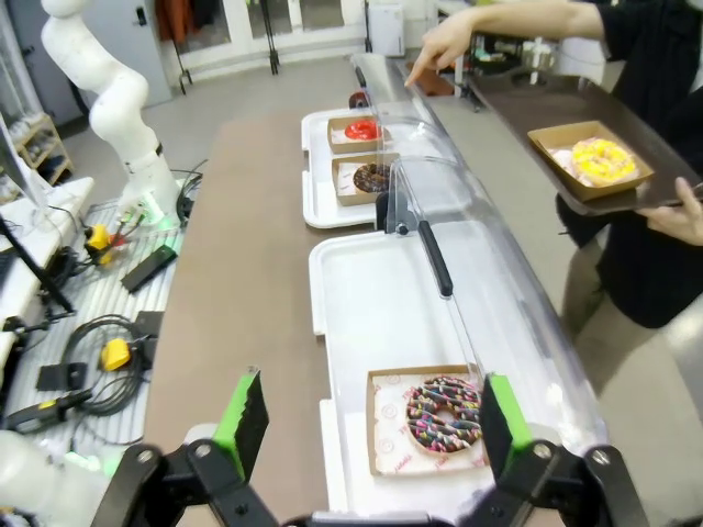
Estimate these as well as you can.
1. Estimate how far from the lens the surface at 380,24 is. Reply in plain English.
The camera is separated from the surface at 380,24 by 3331mm.
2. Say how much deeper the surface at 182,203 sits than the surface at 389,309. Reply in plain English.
From the camera, the surface at 182,203 is more distant than the surface at 389,309 by 431mm.
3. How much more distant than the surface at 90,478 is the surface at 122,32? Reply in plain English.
The surface at 122,32 is farther from the camera than the surface at 90,478 by 2348mm.
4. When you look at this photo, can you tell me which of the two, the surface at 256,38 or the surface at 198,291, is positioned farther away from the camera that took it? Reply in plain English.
As for the surface at 256,38 and the surface at 198,291, the farther away is the surface at 256,38.
